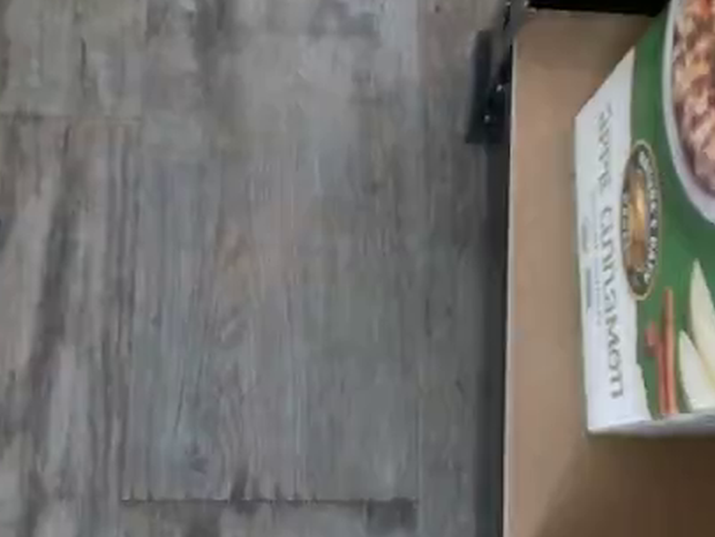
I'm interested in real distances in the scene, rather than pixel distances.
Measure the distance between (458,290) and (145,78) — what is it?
18.0 cm

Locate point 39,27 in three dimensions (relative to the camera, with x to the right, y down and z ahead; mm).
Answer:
(-152, -115, 523)

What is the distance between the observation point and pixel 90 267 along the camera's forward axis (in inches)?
19.53

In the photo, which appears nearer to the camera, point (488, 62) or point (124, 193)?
point (488, 62)

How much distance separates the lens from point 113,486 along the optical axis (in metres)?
0.473

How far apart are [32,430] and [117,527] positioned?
0.191ft

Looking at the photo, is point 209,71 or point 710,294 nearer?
point 710,294

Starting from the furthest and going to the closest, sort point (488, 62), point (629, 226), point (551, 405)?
1. point (488, 62)
2. point (551, 405)
3. point (629, 226)

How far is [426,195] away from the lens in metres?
0.509

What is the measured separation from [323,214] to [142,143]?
0.092 metres

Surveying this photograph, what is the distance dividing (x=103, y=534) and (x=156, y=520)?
0.024m

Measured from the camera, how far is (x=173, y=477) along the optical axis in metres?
0.474

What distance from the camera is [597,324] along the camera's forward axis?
0.383 m

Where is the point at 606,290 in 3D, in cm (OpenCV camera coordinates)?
(8.7, 0.8, 37.2)

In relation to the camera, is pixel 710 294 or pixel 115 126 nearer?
pixel 710 294

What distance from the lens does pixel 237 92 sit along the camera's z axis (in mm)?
518

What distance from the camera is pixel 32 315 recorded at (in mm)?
491

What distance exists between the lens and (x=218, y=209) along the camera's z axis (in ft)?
1.654

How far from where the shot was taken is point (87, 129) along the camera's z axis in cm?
51.1

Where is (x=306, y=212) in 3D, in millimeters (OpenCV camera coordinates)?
(-24, -26, 505)

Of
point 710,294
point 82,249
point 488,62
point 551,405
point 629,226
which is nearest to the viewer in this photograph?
point 710,294

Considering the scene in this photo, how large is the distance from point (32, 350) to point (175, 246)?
80 millimetres

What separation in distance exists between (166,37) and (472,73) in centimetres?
14.8
